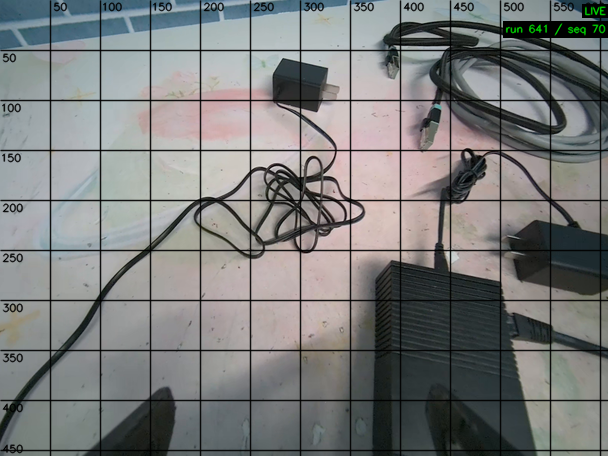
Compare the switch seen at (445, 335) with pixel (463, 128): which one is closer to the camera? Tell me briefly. The switch seen at (445, 335).
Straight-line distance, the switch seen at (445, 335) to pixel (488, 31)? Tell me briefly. About 18.5 inches.
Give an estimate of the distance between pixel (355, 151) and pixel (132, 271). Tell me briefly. Around 8.1 inches.
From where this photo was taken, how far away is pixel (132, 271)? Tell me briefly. Depth: 6.6 inches.
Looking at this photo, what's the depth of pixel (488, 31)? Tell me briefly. Around 16.2 inches.
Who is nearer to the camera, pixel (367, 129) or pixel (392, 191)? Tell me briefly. Pixel (392, 191), by the look of it.
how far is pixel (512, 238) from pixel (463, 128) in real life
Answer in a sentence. It's about 5.5 inches.
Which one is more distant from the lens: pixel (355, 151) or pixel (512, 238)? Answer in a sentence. It would be pixel (355, 151).
